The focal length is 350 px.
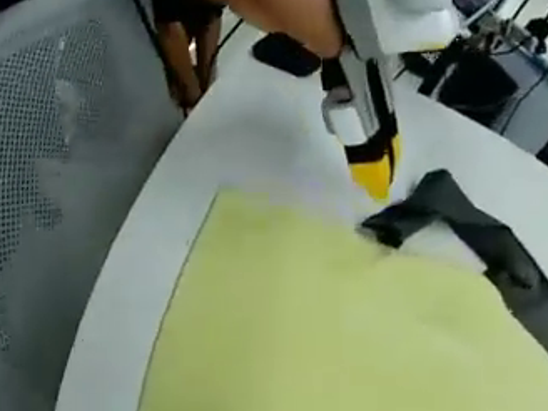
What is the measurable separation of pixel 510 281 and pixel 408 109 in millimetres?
303

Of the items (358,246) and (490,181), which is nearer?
(358,246)

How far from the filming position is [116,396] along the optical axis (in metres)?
0.17

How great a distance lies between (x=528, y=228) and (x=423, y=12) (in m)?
0.35

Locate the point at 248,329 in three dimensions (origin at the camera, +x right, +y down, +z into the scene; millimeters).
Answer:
(-18, 78, 216)

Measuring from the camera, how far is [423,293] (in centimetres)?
26.1

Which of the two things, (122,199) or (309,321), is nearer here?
(309,321)

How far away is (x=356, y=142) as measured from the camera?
258 mm

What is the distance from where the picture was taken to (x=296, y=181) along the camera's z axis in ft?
1.06

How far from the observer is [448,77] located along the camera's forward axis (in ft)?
8.07

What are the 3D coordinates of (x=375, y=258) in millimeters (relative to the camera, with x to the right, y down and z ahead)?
(82, 42, 276)

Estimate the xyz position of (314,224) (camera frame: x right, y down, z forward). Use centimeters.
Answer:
(3.4, 1.6, 29.1)

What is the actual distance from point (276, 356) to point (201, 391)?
0.173 ft

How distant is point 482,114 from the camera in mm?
2157

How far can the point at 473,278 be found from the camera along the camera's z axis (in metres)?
0.28

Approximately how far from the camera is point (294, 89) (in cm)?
44.1

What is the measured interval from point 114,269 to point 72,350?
0.06 metres

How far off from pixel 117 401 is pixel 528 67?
267.3 centimetres

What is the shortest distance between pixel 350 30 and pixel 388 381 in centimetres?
23.5

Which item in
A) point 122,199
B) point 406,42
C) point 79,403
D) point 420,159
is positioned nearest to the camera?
point 79,403

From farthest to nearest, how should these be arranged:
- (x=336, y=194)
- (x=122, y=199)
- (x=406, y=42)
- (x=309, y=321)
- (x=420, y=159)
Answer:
(x=420, y=159) → (x=336, y=194) → (x=122, y=199) → (x=309, y=321) → (x=406, y=42)

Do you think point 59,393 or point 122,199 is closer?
point 59,393

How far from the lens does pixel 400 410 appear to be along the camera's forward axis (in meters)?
0.19
